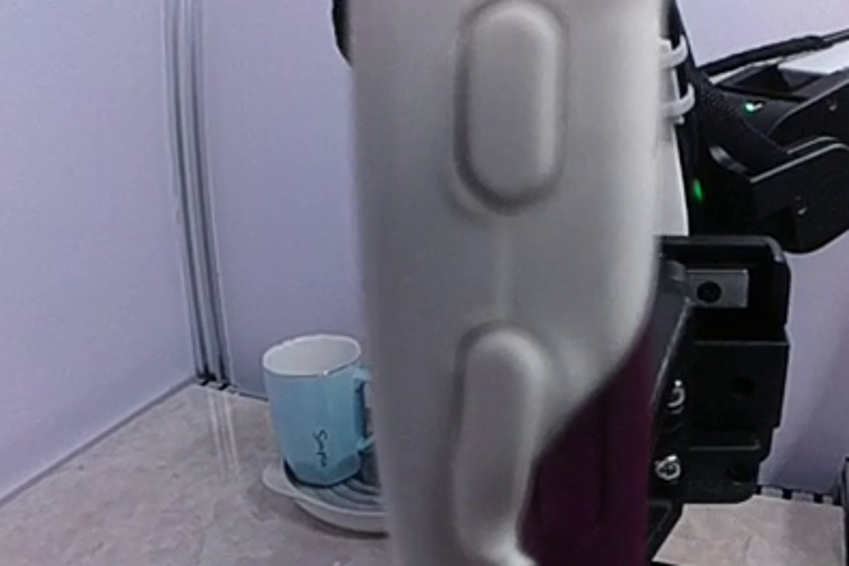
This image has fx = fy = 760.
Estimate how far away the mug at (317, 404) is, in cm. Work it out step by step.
Actual span ≈ 12.7 cm
Edge pixels: (313, 335), (323, 485)
Span in pixels = √((323 - 313)² + (485 - 335)²) = 150 px
Depth = focal length × actual span / span in pixels = 760 × 12.7 / 150 = 64.3 cm
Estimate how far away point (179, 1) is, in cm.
73.0
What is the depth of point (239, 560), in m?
0.533
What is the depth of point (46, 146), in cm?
61.0
